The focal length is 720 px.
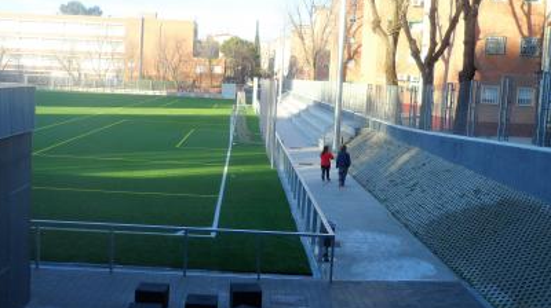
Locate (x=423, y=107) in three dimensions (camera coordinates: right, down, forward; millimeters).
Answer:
(4673, -1458, 22639)

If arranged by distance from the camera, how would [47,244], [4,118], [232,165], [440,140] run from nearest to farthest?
[4,118]
[47,244]
[440,140]
[232,165]

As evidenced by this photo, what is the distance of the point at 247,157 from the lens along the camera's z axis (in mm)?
28756

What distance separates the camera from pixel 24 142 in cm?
977

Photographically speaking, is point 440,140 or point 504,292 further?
point 440,140

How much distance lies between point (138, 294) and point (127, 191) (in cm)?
1032

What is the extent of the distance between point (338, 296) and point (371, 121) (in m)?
19.5

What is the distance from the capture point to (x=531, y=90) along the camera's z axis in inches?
642

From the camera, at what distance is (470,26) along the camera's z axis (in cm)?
2452

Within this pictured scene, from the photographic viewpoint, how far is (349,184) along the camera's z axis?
22.2 meters

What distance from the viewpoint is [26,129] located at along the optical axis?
9.59 metres

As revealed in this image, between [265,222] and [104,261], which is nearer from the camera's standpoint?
[104,261]

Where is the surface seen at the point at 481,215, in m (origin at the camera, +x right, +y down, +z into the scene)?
(3.99, 1.19, 13.95)

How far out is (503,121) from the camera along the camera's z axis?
16064mm

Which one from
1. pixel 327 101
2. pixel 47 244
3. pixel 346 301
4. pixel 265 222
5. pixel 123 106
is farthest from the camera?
pixel 123 106

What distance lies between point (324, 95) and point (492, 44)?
449 inches

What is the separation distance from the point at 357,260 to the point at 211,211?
5.30 meters

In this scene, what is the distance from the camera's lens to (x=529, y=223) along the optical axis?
1212 centimetres

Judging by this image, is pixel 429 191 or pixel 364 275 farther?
pixel 429 191

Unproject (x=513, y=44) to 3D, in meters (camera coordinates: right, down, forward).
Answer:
(12.84, -5.92, 38.69)

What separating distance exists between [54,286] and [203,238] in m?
3.75

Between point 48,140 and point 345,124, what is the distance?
43.1 feet

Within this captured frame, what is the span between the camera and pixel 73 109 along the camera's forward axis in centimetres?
5385
